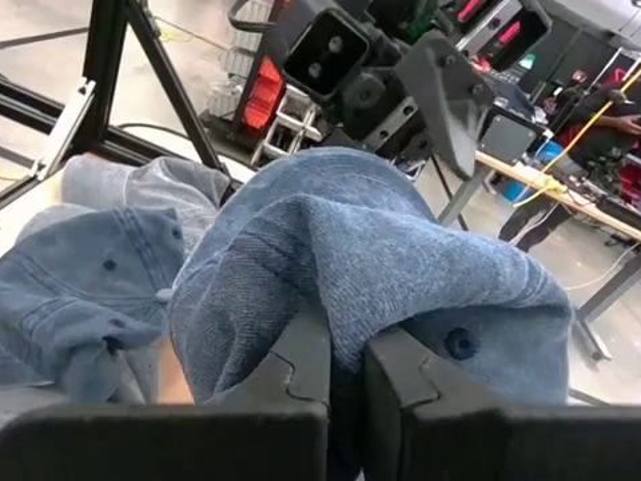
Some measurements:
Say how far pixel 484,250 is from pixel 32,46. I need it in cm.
I'd say 352 centimeters.
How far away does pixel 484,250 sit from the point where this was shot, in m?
Close to 0.11 meters.
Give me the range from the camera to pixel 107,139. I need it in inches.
About 26 inches.
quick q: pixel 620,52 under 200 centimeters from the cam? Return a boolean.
false
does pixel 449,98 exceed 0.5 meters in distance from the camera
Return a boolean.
false
